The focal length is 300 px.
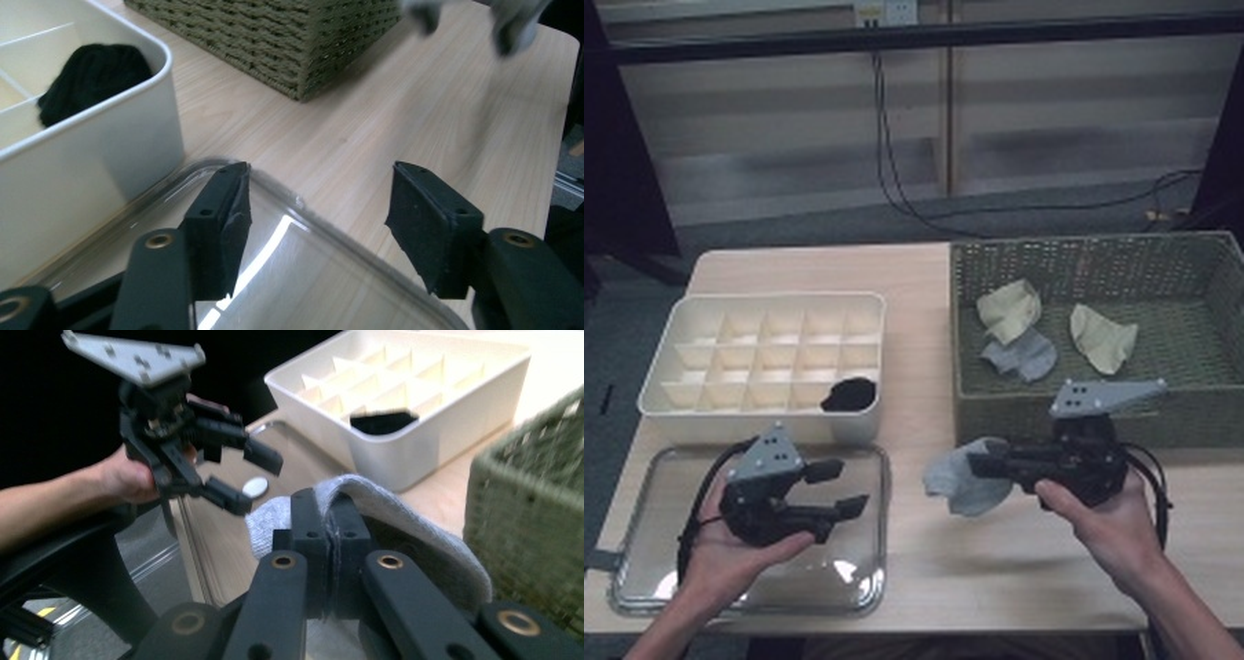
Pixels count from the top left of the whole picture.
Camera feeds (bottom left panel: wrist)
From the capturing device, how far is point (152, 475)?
0.827 ft

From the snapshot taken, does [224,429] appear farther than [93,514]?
No

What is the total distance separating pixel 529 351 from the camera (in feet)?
0.921

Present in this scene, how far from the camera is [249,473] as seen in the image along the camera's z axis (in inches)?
16.64

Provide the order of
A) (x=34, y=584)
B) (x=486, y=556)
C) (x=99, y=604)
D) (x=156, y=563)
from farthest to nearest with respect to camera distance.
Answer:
(x=156, y=563) → (x=99, y=604) → (x=34, y=584) → (x=486, y=556)

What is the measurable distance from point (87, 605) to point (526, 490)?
53.3 cm

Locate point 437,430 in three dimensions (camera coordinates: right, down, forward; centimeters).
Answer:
(13.4, -5.9, 27.2)

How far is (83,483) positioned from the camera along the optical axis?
340 mm

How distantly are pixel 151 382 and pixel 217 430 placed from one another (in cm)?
6.7

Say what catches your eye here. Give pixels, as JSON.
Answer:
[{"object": "grey sock", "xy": [386, 516]}]

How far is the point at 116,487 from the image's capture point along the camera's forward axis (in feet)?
1.023

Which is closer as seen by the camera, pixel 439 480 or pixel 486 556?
pixel 486 556

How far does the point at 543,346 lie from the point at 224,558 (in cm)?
51.1

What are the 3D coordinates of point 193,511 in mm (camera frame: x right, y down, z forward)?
(-131, 23, 403)

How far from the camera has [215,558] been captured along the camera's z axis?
32.9cm

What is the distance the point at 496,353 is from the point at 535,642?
0.373 metres

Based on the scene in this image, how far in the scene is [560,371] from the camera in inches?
14.02

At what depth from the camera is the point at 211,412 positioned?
0.914ft
